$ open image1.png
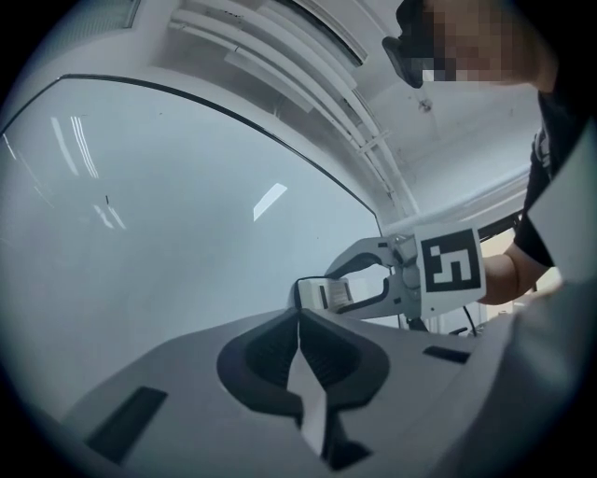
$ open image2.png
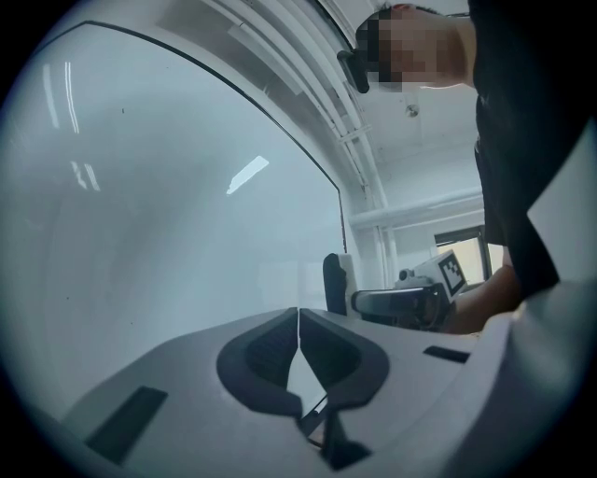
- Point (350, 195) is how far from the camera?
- ~2266 millimeters
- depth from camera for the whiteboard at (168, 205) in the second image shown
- ~144 millimeters
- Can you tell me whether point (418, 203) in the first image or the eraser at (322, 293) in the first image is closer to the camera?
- the eraser at (322, 293) in the first image
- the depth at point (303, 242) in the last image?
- ~381 millimeters
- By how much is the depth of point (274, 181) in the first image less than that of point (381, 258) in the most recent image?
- 1569 millimeters
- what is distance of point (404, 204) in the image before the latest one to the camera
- ~1695 millimeters
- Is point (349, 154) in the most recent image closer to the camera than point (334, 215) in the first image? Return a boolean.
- false
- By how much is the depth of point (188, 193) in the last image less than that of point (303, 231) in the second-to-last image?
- 78 millimeters
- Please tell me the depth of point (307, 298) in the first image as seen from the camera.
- ~175 millimeters
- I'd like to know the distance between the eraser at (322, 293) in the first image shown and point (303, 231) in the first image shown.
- ~111 millimeters
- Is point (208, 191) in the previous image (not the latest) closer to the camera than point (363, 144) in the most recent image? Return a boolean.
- true
